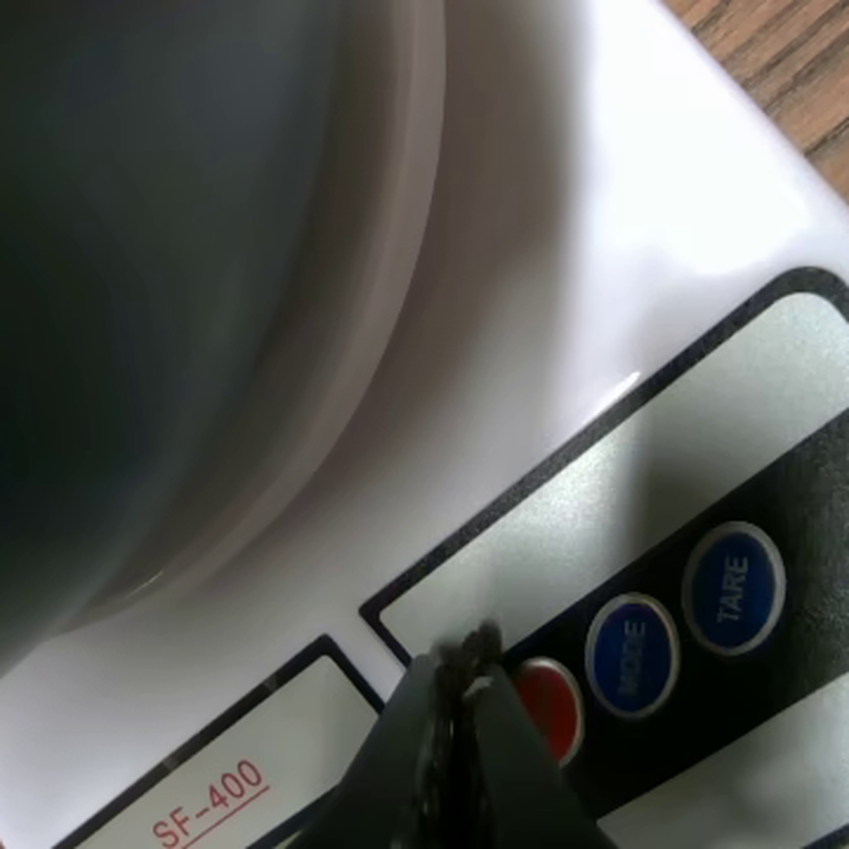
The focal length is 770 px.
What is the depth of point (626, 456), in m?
0.09
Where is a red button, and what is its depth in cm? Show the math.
Position in the image: (545, 685)
Edge pixels: (533, 661), (577, 749)
Span in the image = sqrt((577 - 533)**2 + (749 - 661)**2) = 98 px
Actual span ~ 1.2 cm
Distance = focal length * actual span / span in the image = 770 * 1.2 / 98 = 9.4 cm
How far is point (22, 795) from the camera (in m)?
0.12
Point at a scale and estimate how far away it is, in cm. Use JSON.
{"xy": [687, 461], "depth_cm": 8.6}
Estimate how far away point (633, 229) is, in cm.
8.4
